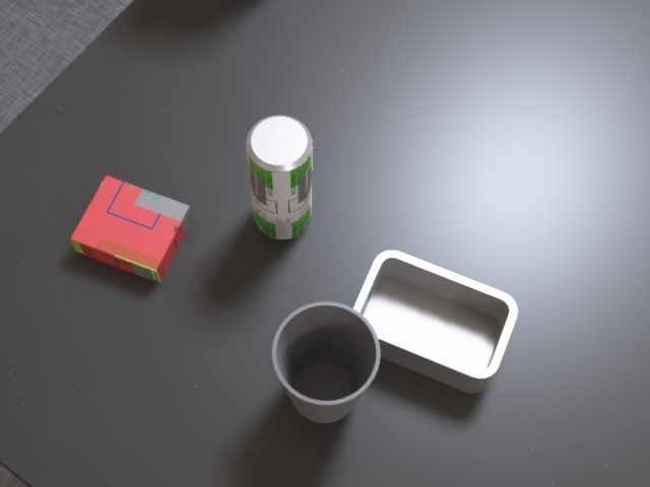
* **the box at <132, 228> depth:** 32.8 in
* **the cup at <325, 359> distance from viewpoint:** 31.9 in
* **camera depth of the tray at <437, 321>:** 32.6 in
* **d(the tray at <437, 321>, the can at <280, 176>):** 7.8 in
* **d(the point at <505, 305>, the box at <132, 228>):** 13.1 in
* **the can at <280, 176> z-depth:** 29.5 in
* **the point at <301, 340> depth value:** 30.0 in
